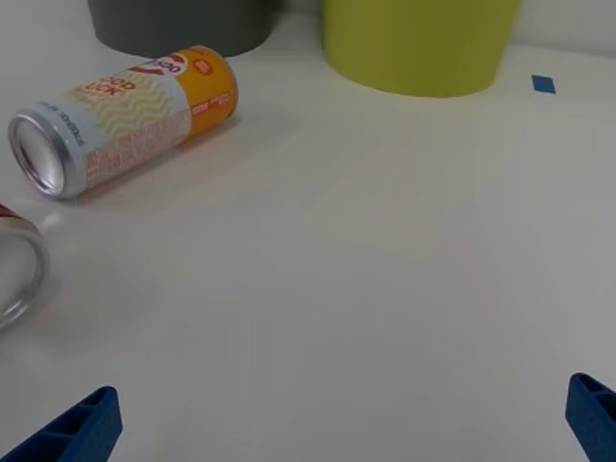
Is the orange-and-white can at (91,134) small enough across to fit a 10 cm opening? (yes/no) Yes.
Roughly how long would you say the orange-and-white can at (91,134) is? Round it. It comes to about 14 cm.
